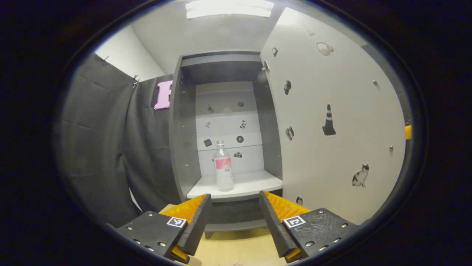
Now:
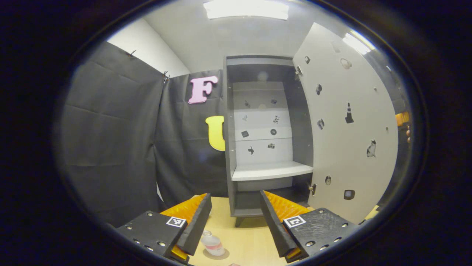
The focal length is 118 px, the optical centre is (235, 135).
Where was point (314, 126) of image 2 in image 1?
[282, 135]
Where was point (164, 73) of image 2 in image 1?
[134, 77]
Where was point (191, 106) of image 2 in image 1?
[156, 112]
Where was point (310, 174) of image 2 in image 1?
[280, 191]
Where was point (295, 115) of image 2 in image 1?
[264, 119]
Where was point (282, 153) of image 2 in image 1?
[251, 163]
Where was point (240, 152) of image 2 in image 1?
[203, 163]
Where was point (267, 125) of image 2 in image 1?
[233, 132]
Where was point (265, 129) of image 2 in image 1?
[230, 136]
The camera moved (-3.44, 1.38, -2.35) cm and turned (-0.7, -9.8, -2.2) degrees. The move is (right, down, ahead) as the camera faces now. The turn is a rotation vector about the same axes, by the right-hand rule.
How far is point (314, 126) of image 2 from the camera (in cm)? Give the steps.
Same point in image 1: (282, 135)
Lens distortion: too large to triangulate
Estimated depth ~ 13.6 cm
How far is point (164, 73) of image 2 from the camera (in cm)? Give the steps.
Same point in image 1: (134, 77)
Lens distortion: too large to triangulate
Estimated depth ~ 34.0 cm
